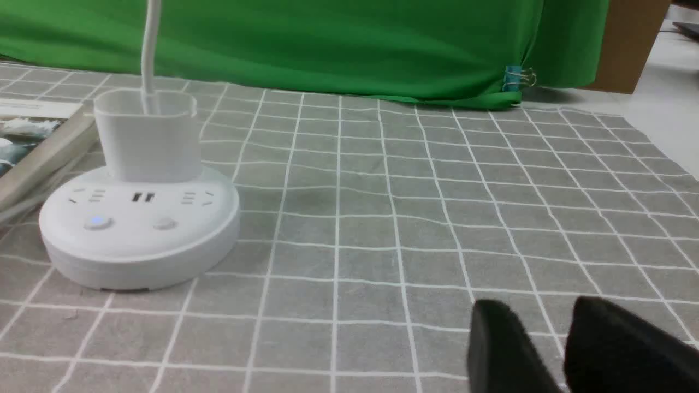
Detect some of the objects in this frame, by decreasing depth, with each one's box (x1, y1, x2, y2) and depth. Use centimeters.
brown cardboard box: [585, 0, 671, 94]; 70.0 cm
blue binder clip: [502, 66, 537, 92]; 65.0 cm
green cloth: [0, 0, 608, 109]; 63.8 cm
book: [0, 98, 97, 212]; 39.8 cm
white power adapter: [39, 0, 240, 290]; 34.3 cm
white round power strip: [39, 167, 240, 290]; 32.6 cm

